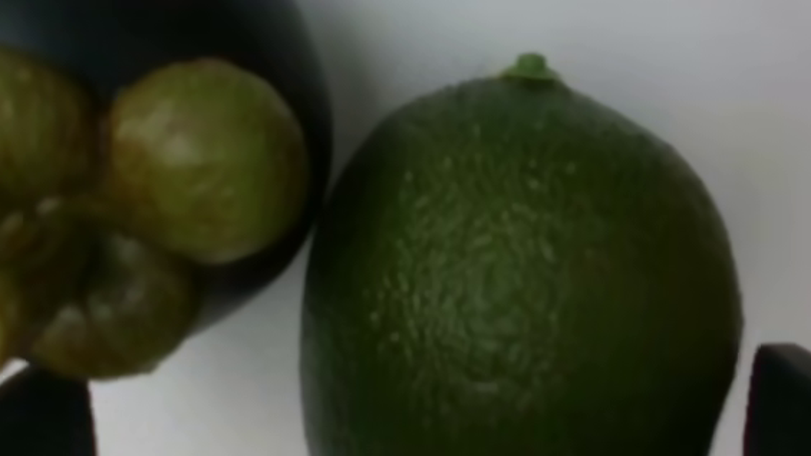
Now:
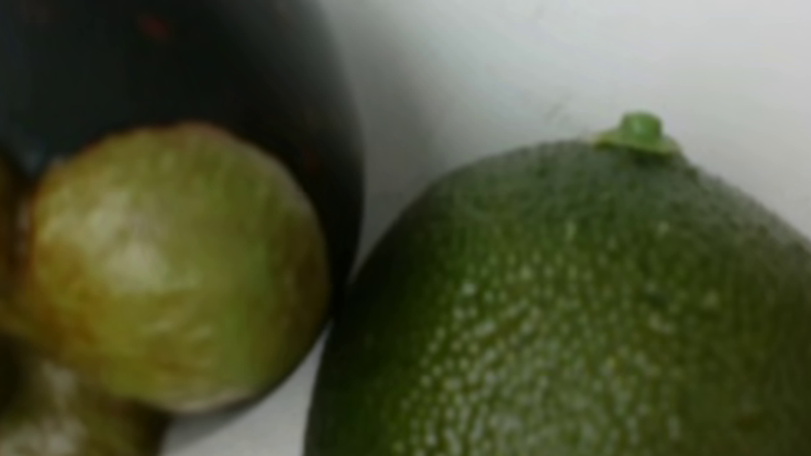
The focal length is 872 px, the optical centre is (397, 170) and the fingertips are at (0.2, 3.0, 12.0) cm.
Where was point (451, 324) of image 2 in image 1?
[398, 203]
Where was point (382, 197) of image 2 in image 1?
[346, 137]
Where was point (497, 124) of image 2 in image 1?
[432, 79]
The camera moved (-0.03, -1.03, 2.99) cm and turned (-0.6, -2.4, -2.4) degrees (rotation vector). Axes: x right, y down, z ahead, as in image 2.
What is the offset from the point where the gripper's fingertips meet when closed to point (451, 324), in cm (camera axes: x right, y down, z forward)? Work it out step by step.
Match in image 1: (398, 203)
Lens distortion: small
With the camera's turn undone = (398, 203) rotated by (0.6, 2.4, 2.4) degrees = (433, 195)
Shift in y = 195 − 324 = -129 px
Pixels from centre = 195 − 170 = 25 px
Depth = (focal length × move down − pixels from centre × move ahead) ÷ shift = (872 × (-1.03) − 25 × 2.99) ÷ (-129) = (-898.16 − 74.75) ÷ (-129) = -972.91 ÷ (-129) = 7.5 cm
Right of the camera = (x − centre x) × depth ÷ focal length = (451 − 397) × 7.5 ÷ 872 = 0.5 cm
Down from the camera = (y − centre y) × depth ÷ focal length = (324 − 170) × 7.5 ÷ 872 = 1.3 cm
Offset = (right, down, depth) − fingertips = (0.5, 1.3, 7.5) − (0.2, 3.0, 12.0) = (0.3, -1.7, -4.5) cm
Between the fingers? no
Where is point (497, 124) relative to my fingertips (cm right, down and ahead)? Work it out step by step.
Match in image 1: (432, 79)
Lens distortion: small
With the camera's turn undone = (432, 79) rotated by (0.6, 2.4, 2.4) degrees = (473, 72)
Shift in y = 72 − 124 = -52 px
Pixels from centre = 72 − 170 = -98 px
Depth = (focal length × move down − pixels from centre × move ahead) ÷ shift = (872 × (-1.03) − (-98) × 2.99) ÷ (-52) = (-898.16 − (-293.02)) ÷ (-52) = -605.14 ÷ (-52) = 11.6 cm
Right of the camera = (x − centre x) × depth ÷ focal length = (497 − 397) × 11.6 ÷ 872 = 1.3 cm
Down from the camera = (y − centre y) × depth ÷ focal length = (124 − 170) × 11.6 ÷ 872 = -0.6 cm
Offset = (right, down, depth) − fingertips = (1.3, -0.6, 11.6) − (0.2, 3.0, 12.0) = (1.1, -3.6, -0.4) cm
Between the fingers? no
